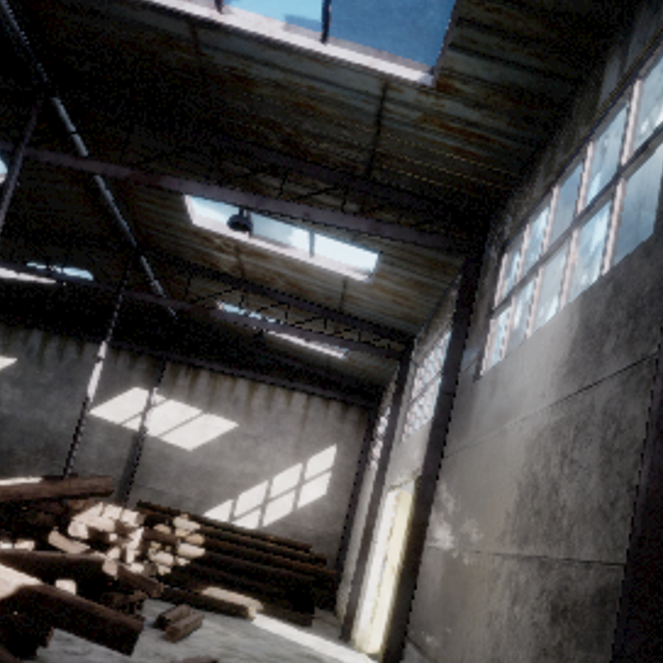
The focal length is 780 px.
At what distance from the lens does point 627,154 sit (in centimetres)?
711

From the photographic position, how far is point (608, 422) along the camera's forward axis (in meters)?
5.63

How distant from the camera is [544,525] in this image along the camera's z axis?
6.43 metres

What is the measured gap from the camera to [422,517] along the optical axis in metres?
11.9

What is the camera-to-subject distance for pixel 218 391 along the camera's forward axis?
28224mm

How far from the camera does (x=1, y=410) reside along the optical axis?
27.6 metres

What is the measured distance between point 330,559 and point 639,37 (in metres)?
22.5

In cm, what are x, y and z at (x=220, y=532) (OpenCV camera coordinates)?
(-340, 603, 2281)

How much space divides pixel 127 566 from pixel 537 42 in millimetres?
10026

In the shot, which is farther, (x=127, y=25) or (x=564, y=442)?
(x=127, y=25)

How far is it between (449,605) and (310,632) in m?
10.9

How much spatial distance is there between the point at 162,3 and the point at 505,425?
22.8 feet

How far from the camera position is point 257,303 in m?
22.9

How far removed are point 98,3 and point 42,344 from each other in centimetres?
1975

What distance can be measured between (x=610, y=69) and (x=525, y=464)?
393 centimetres

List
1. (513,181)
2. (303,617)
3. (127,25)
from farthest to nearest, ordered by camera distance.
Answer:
1. (303,617)
2. (513,181)
3. (127,25)

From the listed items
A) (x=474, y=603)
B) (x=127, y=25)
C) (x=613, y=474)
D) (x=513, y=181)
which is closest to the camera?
(x=613, y=474)

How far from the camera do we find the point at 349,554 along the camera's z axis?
83.1 feet

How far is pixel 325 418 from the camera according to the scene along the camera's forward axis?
92.5ft

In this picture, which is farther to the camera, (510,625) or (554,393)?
(554,393)

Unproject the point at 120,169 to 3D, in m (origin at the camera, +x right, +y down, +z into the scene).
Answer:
(-3.64, -2.73, 13.09)

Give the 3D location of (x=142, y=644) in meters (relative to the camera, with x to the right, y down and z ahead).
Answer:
(-2.97, 4.88, 11.69)

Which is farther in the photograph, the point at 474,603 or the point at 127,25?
the point at 127,25
